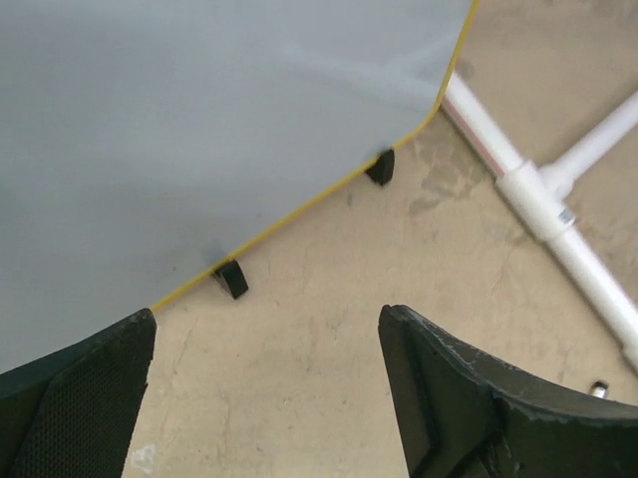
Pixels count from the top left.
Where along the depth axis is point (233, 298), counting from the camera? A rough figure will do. 297 millimeters.
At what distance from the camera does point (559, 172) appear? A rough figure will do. 380 millimeters.
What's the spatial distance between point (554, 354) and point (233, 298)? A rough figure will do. 278 millimeters.
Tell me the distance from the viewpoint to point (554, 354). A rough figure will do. 373 millimeters.
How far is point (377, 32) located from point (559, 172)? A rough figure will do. 237 millimeters.
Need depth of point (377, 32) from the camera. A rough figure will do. 231 millimeters.
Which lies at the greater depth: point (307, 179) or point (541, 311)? Point (541, 311).
